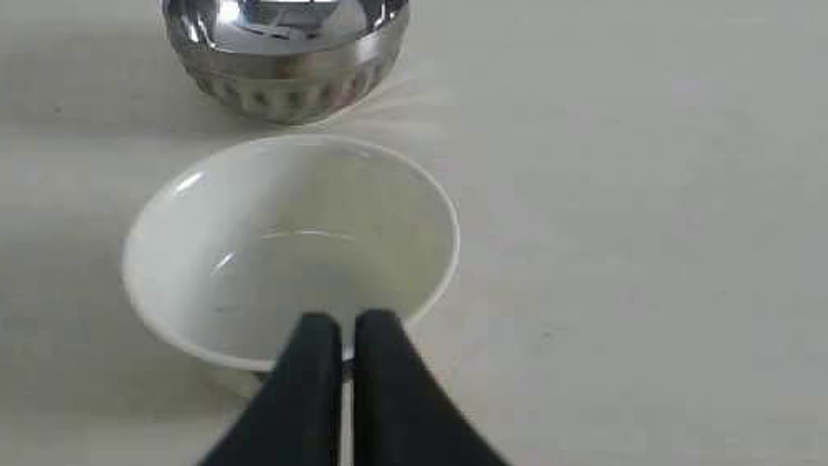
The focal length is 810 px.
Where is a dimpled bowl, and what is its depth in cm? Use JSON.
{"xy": [286, 25], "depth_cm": 49.6}
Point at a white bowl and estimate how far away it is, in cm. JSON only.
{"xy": [291, 247], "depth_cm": 37.6}
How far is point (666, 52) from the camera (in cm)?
51.3
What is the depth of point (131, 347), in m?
0.339
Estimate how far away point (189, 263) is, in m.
0.346
